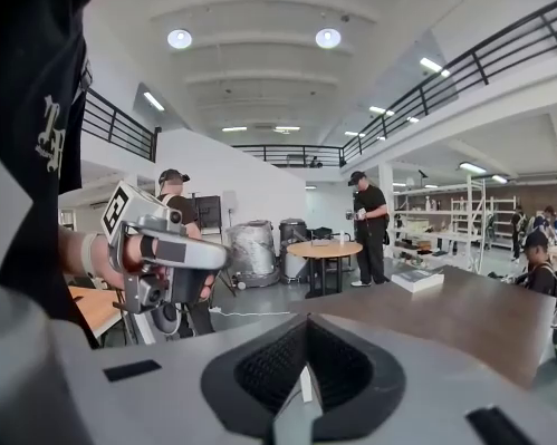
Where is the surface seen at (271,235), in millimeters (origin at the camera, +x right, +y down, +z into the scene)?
(-120, 232, 2956)

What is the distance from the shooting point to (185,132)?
401.0 centimetres

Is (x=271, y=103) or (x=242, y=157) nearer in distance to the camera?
(x=242, y=157)

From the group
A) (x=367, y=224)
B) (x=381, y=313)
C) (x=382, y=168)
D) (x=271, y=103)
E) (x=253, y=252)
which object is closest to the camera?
(x=381, y=313)

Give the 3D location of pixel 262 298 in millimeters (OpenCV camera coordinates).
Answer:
(-254, 1115, 2368)

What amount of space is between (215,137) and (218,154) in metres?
4.961

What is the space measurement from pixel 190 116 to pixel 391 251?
329.83 inches

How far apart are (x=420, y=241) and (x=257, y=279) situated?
3.432 m

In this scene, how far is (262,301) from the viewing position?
7.461 feet

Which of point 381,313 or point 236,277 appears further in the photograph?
point 236,277

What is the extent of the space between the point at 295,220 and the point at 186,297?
3.452 meters

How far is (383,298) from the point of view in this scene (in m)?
0.670

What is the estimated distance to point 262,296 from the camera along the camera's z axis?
2.428m

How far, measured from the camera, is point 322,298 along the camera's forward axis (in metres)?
0.770

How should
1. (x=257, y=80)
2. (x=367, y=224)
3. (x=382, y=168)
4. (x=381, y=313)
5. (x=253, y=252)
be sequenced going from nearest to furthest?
1. (x=381, y=313)
2. (x=367, y=224)
3. (x=253, y=252)
4. (x=382, y=168)
5. (x=257, y=80)

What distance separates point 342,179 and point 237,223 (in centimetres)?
406.3

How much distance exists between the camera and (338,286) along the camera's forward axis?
2.191 metres

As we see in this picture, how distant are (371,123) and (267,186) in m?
3.372

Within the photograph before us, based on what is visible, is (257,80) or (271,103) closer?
(257,80)

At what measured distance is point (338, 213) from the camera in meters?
6.651

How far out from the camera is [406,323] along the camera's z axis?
1.491ft

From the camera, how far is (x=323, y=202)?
6.643m

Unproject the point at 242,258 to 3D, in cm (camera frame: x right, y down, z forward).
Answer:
(-58.2, 56.7, 268.8)
